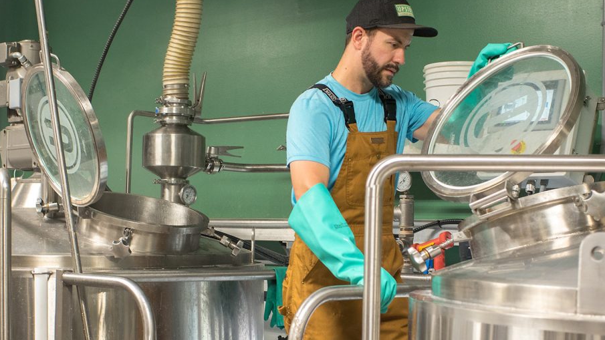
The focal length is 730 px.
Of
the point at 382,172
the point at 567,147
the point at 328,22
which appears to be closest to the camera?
the point at 382,172

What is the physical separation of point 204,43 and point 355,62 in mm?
2058

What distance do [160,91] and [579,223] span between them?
3.04 meters

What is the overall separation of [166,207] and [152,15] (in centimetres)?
186

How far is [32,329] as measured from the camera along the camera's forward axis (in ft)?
6.45

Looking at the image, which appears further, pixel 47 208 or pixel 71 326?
pixel 47 208

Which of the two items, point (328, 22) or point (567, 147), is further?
point (328, 22)

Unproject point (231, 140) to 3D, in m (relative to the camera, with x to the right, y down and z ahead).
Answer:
(-0.35, -0.15, 3.59)

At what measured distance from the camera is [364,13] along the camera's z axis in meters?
1.84

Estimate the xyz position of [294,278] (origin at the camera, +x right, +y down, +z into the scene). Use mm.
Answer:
(-20, 269, 1786)

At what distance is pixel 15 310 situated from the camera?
1.97 metres

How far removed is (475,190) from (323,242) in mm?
320

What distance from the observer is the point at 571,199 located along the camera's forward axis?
4.16 feet

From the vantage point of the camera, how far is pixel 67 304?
1805 mm

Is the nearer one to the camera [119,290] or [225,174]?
[119,290]

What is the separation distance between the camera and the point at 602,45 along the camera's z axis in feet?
8.24

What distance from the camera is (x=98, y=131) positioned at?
1.93 metres

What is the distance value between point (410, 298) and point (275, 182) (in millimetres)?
2266

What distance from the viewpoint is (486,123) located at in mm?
1662

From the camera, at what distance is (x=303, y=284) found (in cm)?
174

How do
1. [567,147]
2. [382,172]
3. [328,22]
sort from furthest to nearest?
[328,22]
[567,147]
[382,172]

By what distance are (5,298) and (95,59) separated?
2822mm

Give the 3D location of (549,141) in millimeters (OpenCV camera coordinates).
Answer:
(454, -52, 1327)
